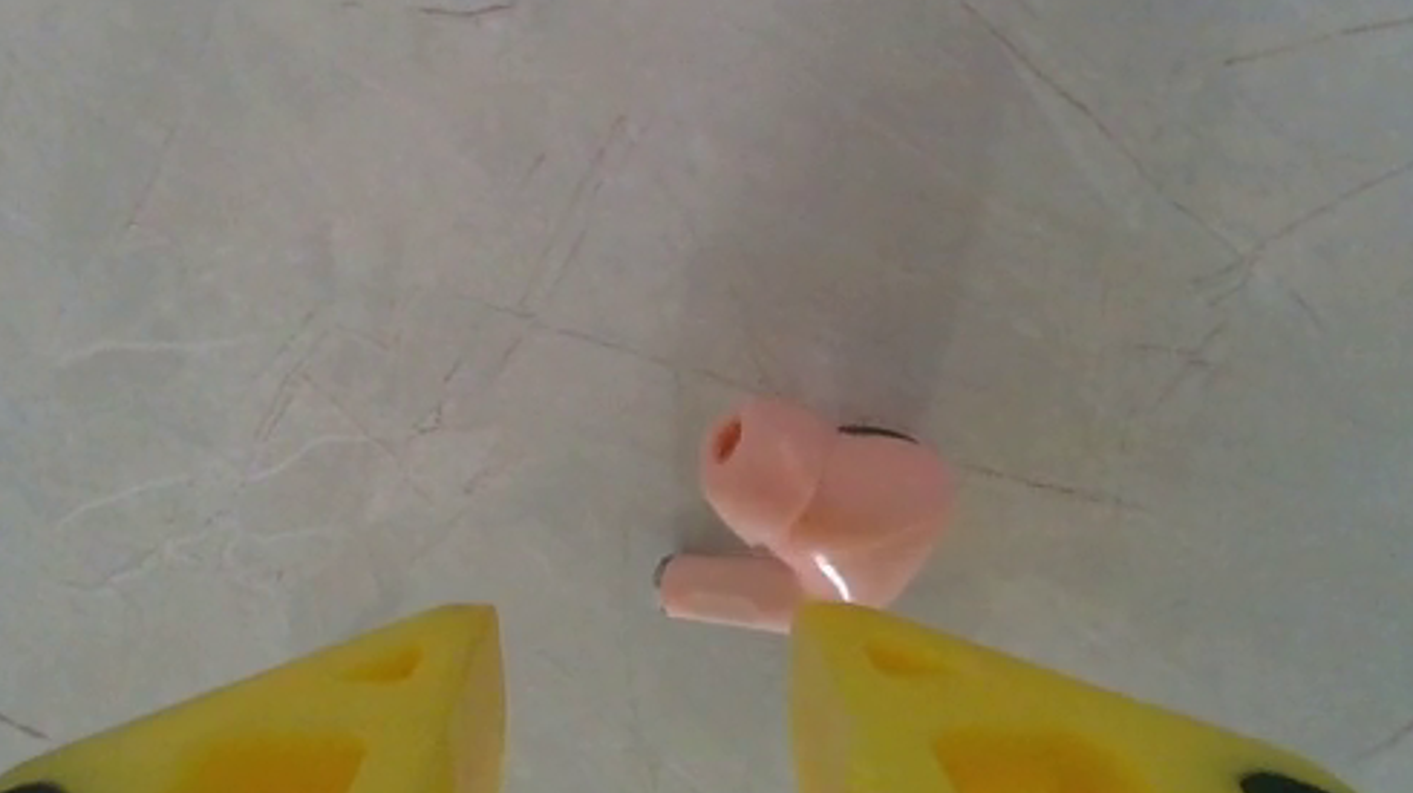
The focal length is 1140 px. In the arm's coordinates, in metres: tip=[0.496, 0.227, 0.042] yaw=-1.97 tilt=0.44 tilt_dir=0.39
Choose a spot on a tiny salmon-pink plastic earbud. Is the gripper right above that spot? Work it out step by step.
Tiny salmon-pink plastic earbud: pixel (840, 511)
Where the gripper would land: (713, 548)
Offset right in the picture ≈ 0.013 m
Offset up in the picture ≈ 0.008 m
Picture right, in the arm's axes = (cos(yaw), sin(yaw)) = (cos(-1.97), sin(-1.97)) = (-0.389, -0.921)
Picture up, in the arm's axes = (-sin(yaw), cos(yaw)) = (0.921, -0.389)
Move = offset right · picture right + offset up · picture up = 0.013 · (-0.389, -0.921) + 0.008 · (0.921, -0.389) = (0.002, -0.015) m
Goal = tip + move = (0.496, 0.227) + (0.002, -0.015) = (0.498, 0.212) m
Length of the move = √(0.002² + (-0.015)²) = 0.015 m
Lined up (within 0.02 m)? 0.015 < 0.02, so yes
